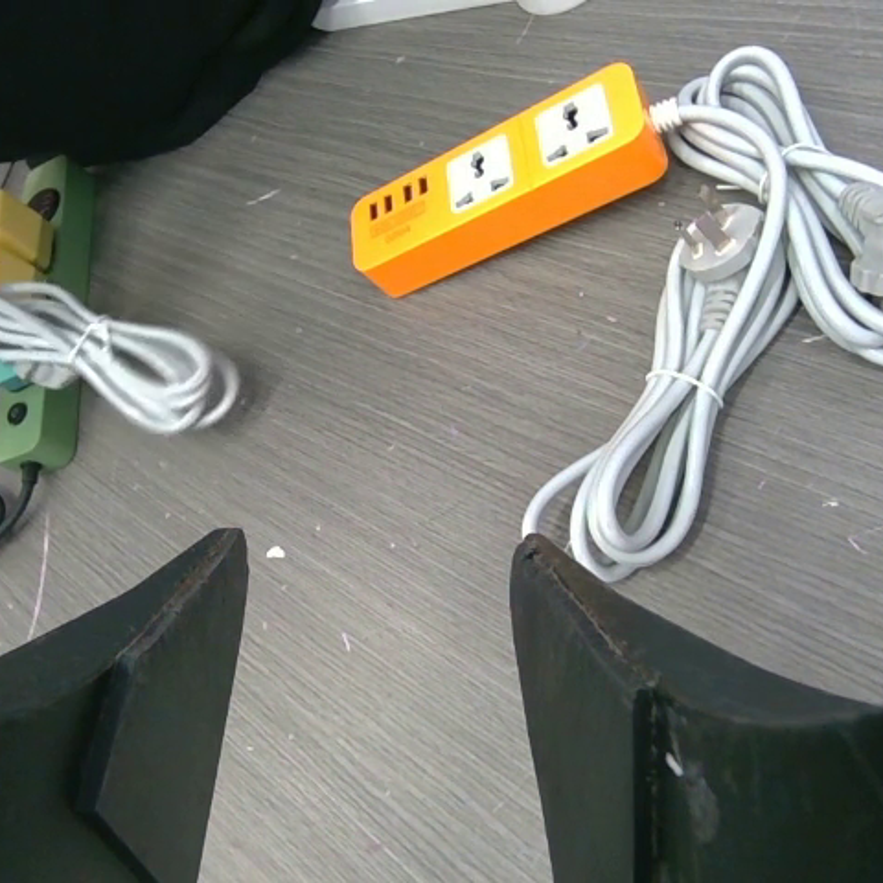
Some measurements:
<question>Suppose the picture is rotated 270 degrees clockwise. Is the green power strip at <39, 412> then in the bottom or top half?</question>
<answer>bottom</answer>
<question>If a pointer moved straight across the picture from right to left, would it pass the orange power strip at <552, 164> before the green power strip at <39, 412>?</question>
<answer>yes</answer>
